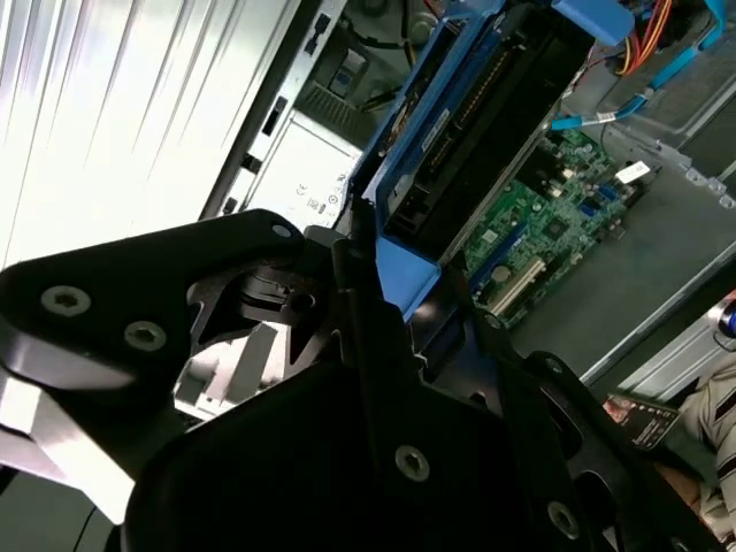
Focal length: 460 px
Which has the larger depth value, the surface at x=457, y=305 or the surface at x=558, y=275?

The surface at x=558, y=275.

The surface at x=598, y=94 — depth? A rough figure will do. Write numbers in words.

Seventeen inches.

Distance of the surface at x=139, y=189 from camera < 10 inches?

Nope.

Measure the straight-line distance from the surface at x=457, y=305 to the surface at x=626, y=112. A rough figure will do. Write numbers in words.

Thirteen inches.

Kindly provide the distance between the surface at x=598, y=94 and the surface at x=424, y=383. A rough figure will do. Write numbers in words.

Seventeen inches.

Is the surface at x=626, y=112 less than 30 inches away from where the picture was taken?

Yep.

Would you say the surface at x=424, y=383 sits under 1 inch away from the camera?

Nope.

Would you say the surface at x=201, y=60 sits under 33 inches away from the camera?

Yep.

